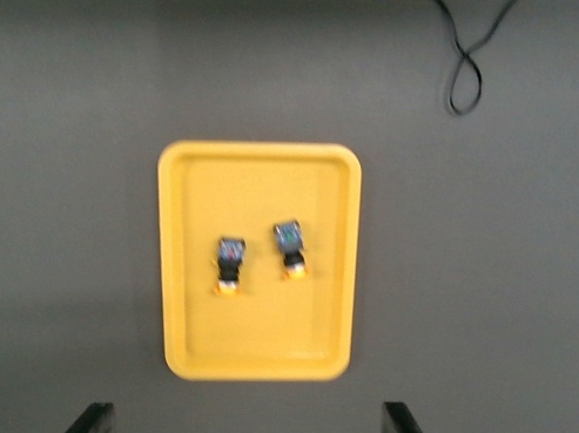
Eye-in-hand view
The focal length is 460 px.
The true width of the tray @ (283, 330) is 27 cm.
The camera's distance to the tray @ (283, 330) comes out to 68 cm.
